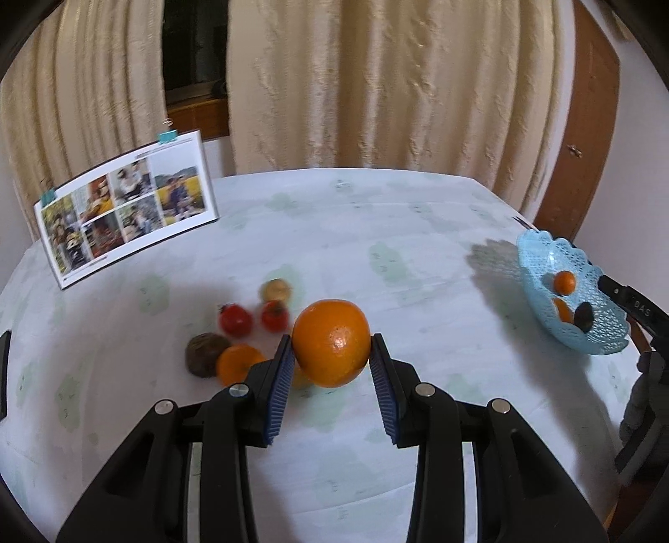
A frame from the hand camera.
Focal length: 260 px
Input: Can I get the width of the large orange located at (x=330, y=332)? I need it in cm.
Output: approx. 3.4 cm
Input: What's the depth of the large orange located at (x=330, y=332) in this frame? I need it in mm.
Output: approx. 103 mm
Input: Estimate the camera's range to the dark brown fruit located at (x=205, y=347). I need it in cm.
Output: approx. 17.8 cm
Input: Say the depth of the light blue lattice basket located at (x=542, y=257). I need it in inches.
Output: approx. 11.3 in
